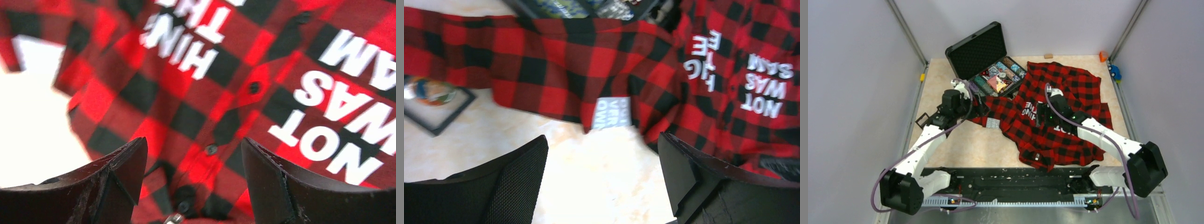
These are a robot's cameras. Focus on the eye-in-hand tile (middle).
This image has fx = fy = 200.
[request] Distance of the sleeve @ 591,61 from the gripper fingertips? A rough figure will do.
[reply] Around 15 cm.
